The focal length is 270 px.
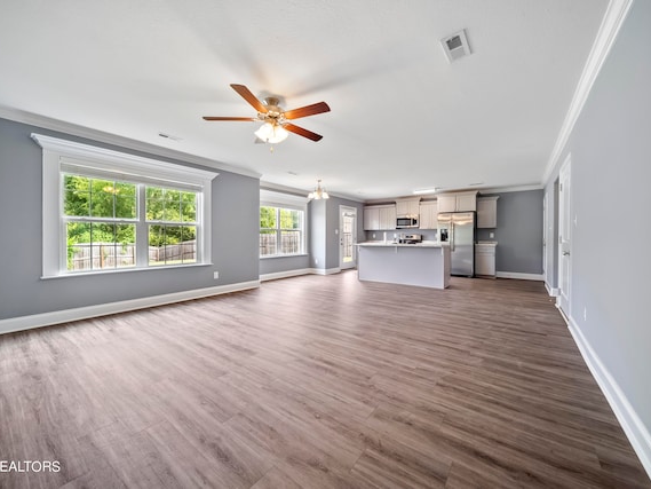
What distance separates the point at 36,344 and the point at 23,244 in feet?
4.14

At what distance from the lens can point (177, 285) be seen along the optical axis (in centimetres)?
481

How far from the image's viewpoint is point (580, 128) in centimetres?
277

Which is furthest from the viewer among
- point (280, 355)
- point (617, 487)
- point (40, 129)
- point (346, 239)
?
point (346, 239)

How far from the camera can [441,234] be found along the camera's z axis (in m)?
8.12

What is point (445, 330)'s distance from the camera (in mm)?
3304

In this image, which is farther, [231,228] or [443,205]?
[443,205]

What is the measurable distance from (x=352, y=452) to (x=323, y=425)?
0.27 meters

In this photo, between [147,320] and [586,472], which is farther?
[147,320]

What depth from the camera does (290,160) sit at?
5006 millimetres

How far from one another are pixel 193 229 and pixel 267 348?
3.29 metres

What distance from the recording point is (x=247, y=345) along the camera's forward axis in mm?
2859

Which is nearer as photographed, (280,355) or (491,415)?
(491,415)

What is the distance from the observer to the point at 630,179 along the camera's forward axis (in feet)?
5.19

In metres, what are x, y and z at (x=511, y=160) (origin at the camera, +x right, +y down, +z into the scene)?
(3.41, -1.53, 5.02)

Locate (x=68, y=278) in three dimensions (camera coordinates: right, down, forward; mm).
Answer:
(-3430, 455, 3599)

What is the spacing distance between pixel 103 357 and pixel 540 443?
341cm

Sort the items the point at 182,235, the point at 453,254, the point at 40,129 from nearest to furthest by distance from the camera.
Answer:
1. the point at 40,129
2. the point at 182,235
3. the point at 453,254

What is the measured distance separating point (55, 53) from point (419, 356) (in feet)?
13.0

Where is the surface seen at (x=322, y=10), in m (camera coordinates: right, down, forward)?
(-0.02, -1.47, 1.72)

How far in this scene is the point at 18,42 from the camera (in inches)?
79.3

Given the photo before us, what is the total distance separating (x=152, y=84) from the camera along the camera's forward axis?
2532 mm

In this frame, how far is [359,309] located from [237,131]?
3.12m
